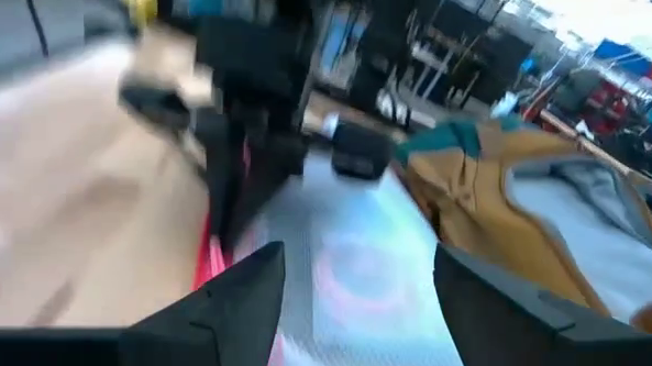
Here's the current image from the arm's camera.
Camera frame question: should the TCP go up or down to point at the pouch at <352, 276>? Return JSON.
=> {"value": "down"}
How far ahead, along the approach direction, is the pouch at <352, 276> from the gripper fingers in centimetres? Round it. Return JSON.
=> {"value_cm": 13}
